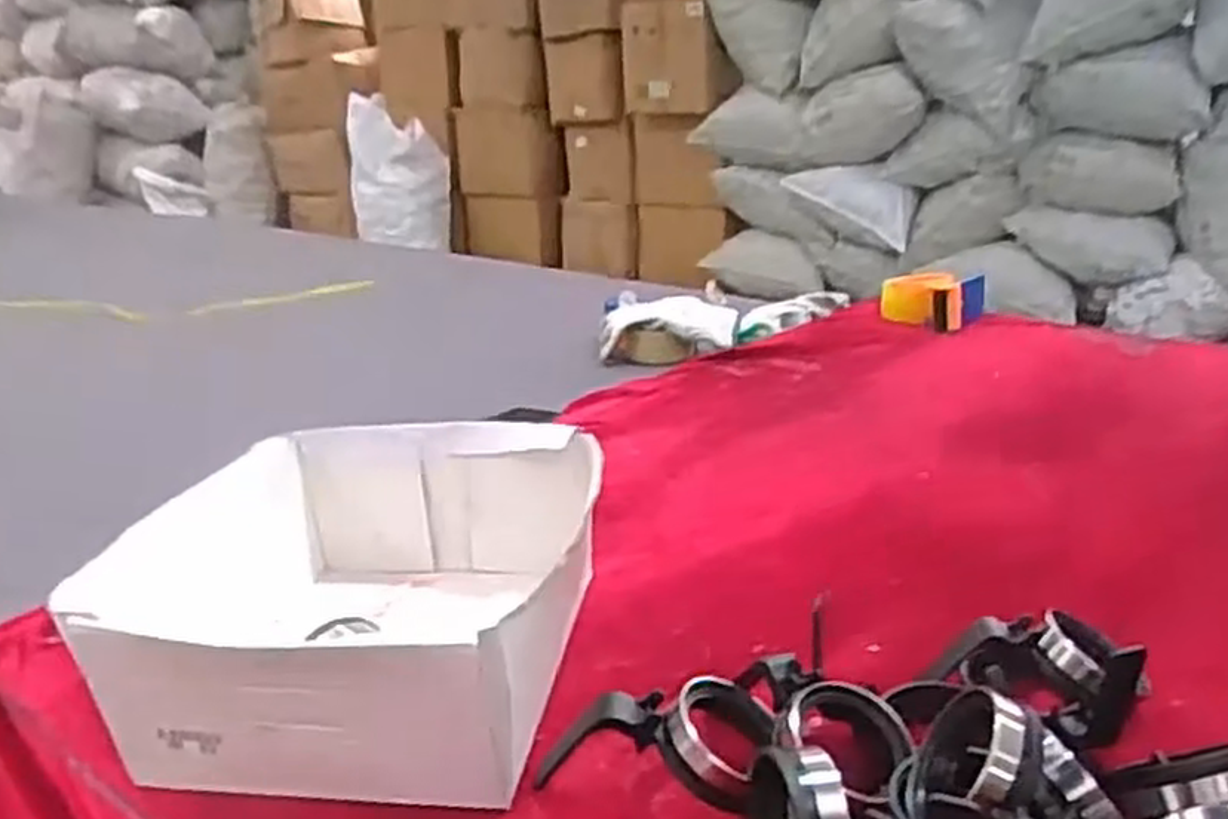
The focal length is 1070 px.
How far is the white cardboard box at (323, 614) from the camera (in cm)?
66.9
